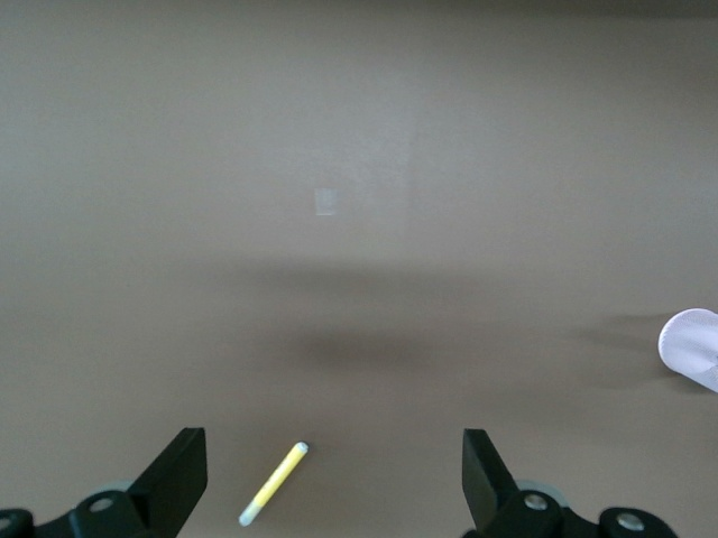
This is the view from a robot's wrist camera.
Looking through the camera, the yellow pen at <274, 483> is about fifty-three centimetres away.
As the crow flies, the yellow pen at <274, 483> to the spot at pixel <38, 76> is fifty-four centimetres.
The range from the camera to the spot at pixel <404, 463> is fifty-four centimetres.
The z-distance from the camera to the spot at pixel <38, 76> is forty-seven centimetres.
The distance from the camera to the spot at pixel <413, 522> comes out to fifty-five centimetres.
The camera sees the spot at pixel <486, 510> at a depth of twelve centimetres.
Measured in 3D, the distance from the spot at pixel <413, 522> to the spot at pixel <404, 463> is eight centimetres.
